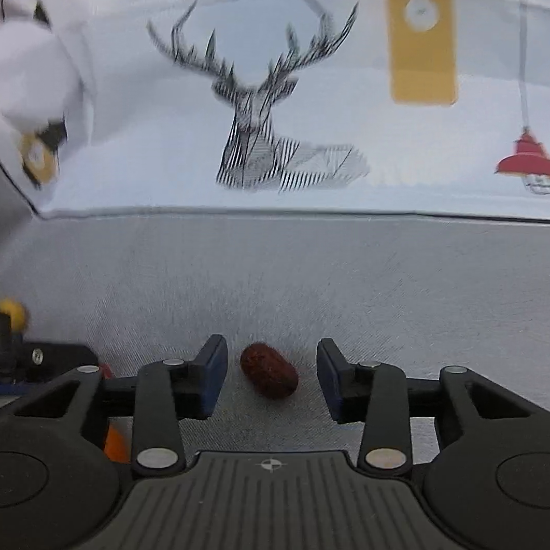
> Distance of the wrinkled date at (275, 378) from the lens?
17.9 cm
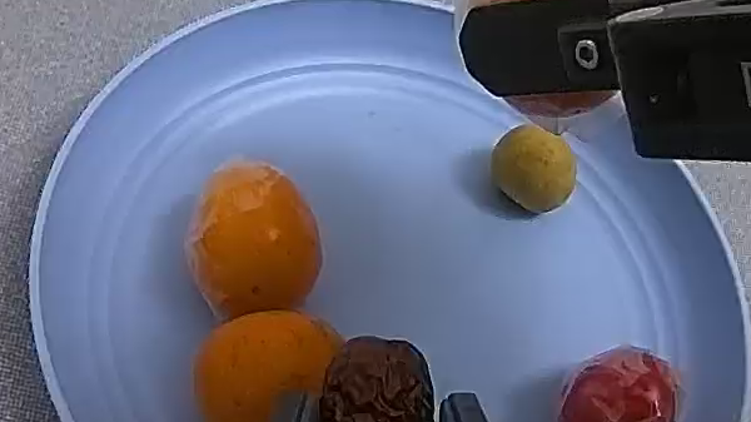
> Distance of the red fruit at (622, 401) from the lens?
23.1 cm
